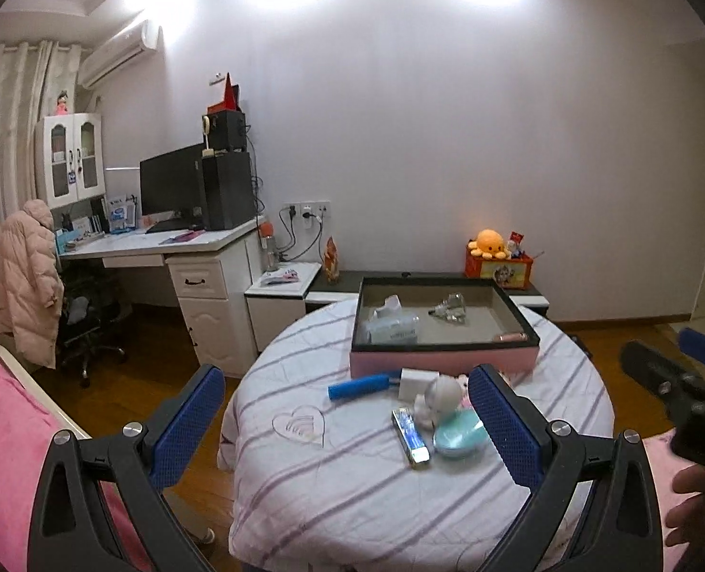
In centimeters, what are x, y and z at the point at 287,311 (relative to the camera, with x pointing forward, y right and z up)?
(134.9, -30.3, -12.0)

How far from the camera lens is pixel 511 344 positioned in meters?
0.367

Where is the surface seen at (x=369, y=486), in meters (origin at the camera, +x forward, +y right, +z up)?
(0.244, 0.018, -0.201)

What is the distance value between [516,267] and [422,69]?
1.109 metres

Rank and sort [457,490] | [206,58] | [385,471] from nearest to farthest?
[457,490] → [385,471] → [206,58]

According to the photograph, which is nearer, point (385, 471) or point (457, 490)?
point (457, 490)

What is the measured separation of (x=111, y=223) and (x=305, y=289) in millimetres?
1710

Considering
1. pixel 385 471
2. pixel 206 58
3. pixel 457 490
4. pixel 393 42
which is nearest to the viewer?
pixel 457 490

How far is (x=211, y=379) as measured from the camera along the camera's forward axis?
0.312 feet

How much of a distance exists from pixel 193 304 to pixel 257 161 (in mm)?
835

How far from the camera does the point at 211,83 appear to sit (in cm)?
107.7

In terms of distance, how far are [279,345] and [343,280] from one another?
1044 mm

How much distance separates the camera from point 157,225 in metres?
1.508

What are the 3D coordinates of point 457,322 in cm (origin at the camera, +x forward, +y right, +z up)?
(52.5, 19.7, -6.8)

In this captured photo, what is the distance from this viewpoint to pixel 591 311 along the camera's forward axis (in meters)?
1.549

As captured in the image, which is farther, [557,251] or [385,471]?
[557,251]

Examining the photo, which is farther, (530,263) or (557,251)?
(557,251)

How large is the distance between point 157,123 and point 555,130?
2.425m

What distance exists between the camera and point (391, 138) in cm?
133.9

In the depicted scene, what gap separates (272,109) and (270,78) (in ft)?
0.621

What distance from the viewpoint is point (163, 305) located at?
1982 mm

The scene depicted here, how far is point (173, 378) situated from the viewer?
1.358 metres

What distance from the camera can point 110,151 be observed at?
4.892ft
